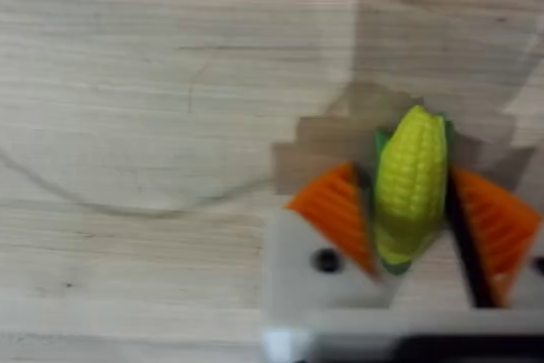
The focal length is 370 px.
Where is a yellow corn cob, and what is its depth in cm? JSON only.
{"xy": [412, 167], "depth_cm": 17.7}
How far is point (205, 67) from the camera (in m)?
0.165
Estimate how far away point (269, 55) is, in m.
0.163
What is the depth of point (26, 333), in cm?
24.4
